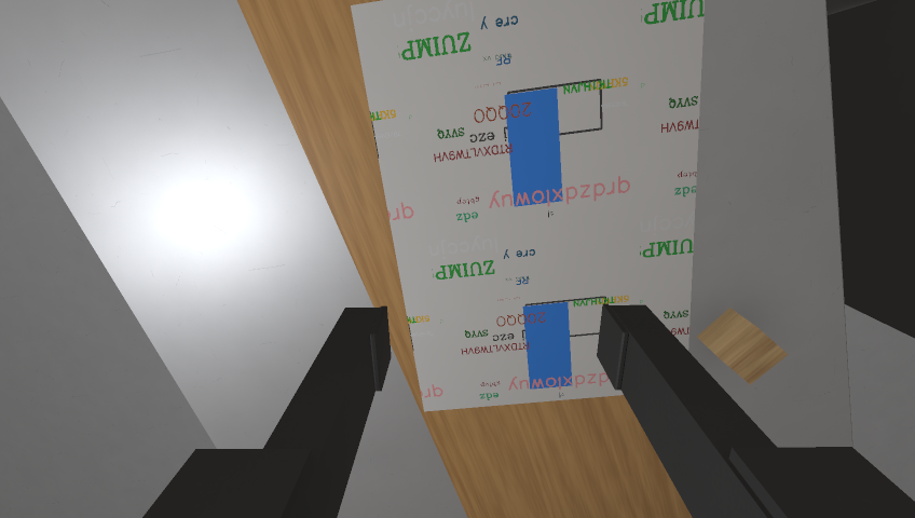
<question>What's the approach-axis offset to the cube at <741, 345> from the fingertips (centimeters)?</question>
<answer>11.9cm</answer>
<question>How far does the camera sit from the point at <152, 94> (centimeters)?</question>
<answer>27.5cm</answer>
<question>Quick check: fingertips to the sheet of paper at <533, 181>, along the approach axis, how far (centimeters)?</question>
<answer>15.8cm</answer>
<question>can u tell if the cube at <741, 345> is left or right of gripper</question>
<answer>right</answer>
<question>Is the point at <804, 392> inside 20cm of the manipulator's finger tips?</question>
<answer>no</answer>
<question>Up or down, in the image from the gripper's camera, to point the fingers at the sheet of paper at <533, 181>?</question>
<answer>up</answer>
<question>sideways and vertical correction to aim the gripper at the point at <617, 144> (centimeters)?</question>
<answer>right by 9.1cm and up by 4.9cm</answer>
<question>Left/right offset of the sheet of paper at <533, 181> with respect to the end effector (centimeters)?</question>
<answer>right by 3.7cm</answer>
